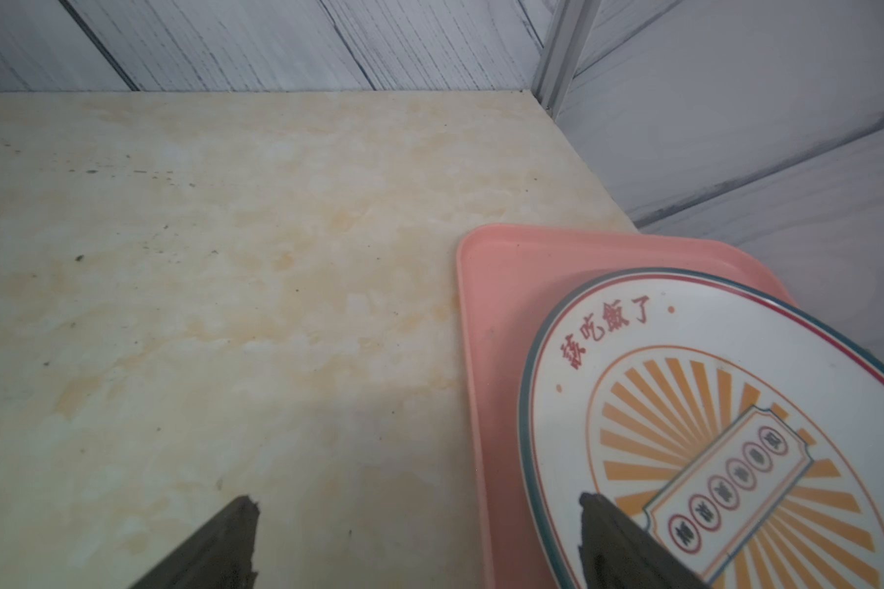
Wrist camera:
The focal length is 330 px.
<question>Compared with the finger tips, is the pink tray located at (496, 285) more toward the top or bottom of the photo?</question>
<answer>top</answer>
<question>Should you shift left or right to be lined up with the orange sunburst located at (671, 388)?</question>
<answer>right</answer>
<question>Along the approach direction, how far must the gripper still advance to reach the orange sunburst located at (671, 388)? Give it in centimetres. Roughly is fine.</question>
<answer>7 centimetres</answer>
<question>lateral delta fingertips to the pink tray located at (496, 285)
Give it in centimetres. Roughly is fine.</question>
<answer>right by 4 centimetres</answer>
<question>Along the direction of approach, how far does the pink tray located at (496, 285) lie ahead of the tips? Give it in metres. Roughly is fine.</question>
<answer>0.13 metres</answer>
